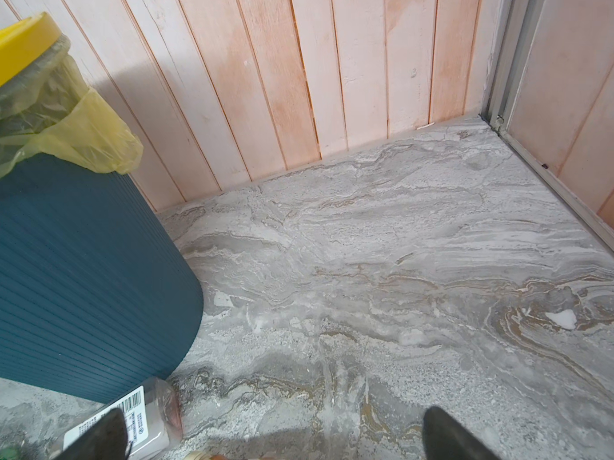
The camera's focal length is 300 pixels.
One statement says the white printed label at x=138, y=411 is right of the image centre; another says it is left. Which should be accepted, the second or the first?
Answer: the second
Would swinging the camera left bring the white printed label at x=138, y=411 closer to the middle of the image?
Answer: yes
